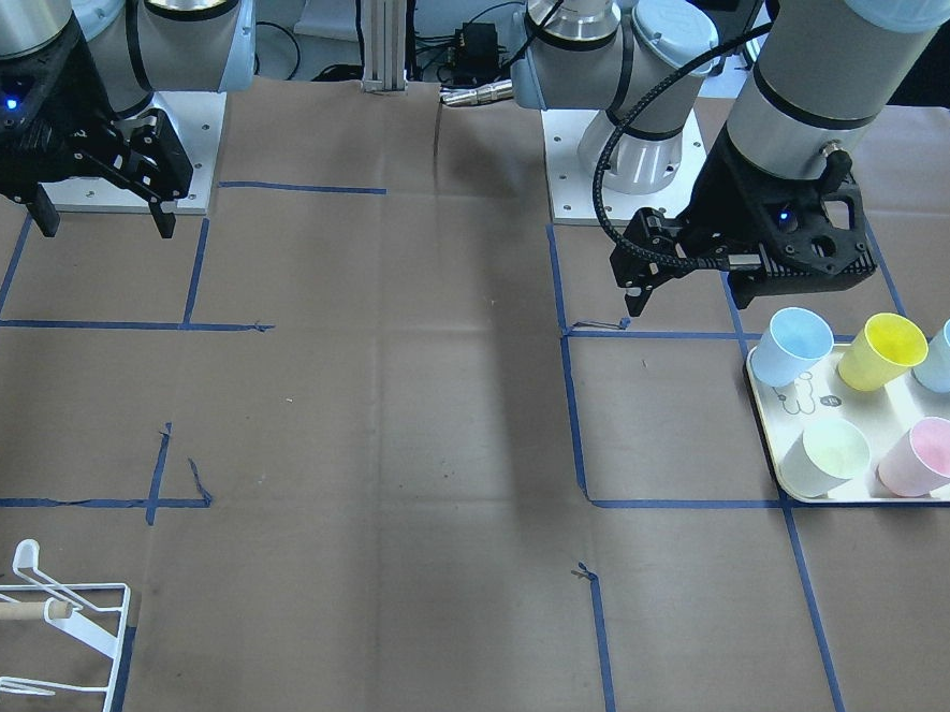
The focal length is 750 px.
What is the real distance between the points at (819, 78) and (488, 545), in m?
0.573
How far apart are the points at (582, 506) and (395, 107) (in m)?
0.687
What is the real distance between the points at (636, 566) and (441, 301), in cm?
41.7
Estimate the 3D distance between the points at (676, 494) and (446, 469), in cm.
27.2
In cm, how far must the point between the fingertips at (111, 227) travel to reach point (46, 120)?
13.4
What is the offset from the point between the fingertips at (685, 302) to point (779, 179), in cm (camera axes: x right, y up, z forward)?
0.4, 5.5, -16.1
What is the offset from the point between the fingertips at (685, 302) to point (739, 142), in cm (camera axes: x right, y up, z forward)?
-2.2, 7.7, -16.5
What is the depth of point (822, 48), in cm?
38.3
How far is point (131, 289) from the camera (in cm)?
98.6
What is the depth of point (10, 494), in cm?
83.5
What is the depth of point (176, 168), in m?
0.530
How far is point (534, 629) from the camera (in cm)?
79.3
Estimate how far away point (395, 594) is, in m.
0.803
